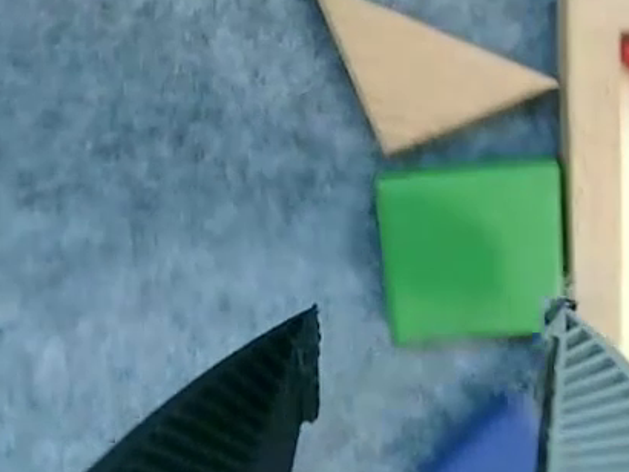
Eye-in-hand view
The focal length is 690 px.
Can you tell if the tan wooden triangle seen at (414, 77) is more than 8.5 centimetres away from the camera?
yes
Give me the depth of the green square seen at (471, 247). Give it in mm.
Approximately 135 millimetres.
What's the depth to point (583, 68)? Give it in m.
About 0.121 metres.
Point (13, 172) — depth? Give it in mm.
148 millimetres from the camera.
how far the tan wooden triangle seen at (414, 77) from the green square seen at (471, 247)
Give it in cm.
Looks like 3.5 centimetres.
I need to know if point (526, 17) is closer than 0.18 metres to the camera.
yes
